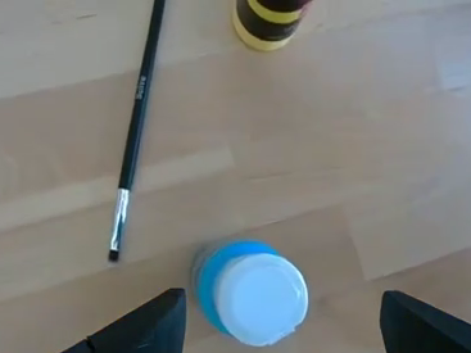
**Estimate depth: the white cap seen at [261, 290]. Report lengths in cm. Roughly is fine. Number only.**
12

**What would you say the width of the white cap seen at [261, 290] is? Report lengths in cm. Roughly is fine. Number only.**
3

